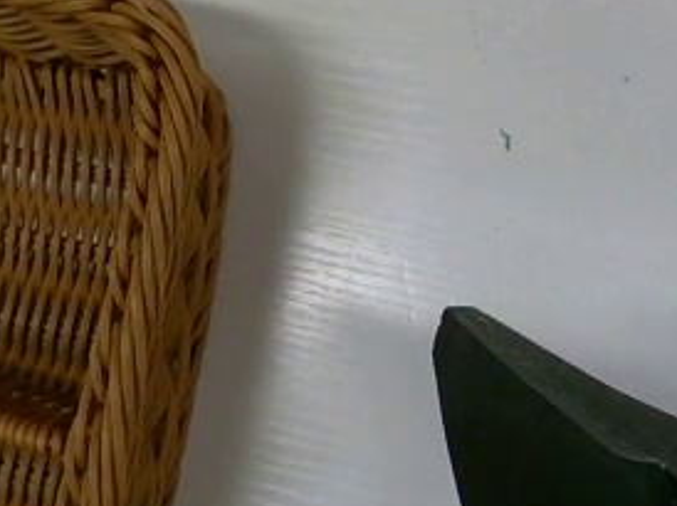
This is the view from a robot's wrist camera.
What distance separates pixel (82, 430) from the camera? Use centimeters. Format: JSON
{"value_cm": 24.4}
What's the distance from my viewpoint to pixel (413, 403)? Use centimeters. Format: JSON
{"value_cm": 28.8}
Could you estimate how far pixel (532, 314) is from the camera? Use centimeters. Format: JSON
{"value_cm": 28.2}
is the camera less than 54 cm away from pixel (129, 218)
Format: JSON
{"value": true}
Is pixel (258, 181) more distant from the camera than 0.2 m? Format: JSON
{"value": true}
